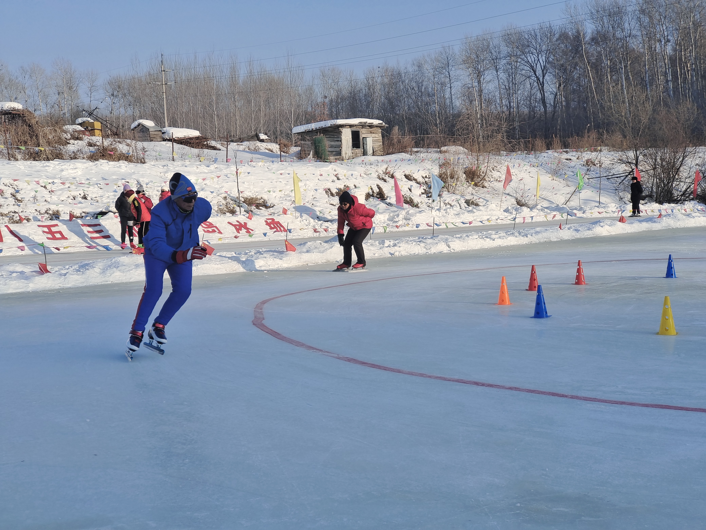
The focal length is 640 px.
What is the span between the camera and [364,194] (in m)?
29.0

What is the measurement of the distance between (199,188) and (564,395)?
23.5 metres

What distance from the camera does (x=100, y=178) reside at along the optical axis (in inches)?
1005

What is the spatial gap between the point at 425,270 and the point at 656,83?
59.0 m

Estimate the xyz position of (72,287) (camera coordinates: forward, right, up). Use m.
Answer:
(10.45, -4.58, -0.37)

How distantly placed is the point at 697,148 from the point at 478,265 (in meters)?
34.0

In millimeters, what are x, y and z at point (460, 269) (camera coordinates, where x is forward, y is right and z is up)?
(11734, 1981, -89)

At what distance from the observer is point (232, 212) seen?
2467 cm

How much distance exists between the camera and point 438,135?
1689 inches

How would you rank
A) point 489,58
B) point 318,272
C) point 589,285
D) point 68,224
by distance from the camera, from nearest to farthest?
point 589,285 < point 318,272 < point 68,224 < point 489,58

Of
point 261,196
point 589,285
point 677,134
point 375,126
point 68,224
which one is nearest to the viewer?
point 589,285

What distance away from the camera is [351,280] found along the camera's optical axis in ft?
35.2

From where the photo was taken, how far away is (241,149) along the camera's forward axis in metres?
46.9

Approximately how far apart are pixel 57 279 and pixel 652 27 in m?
66.1

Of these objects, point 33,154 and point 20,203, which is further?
point 33,154

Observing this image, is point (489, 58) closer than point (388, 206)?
No

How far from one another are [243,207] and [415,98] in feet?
186

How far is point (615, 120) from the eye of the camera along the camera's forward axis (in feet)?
143

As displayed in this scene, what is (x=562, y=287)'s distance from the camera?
29.9 feet

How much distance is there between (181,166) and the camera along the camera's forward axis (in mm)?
28828

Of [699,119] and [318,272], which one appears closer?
[318,272]

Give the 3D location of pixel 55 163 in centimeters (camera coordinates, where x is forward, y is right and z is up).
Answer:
(2659, -1238, 422)

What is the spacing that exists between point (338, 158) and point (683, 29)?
128 feet
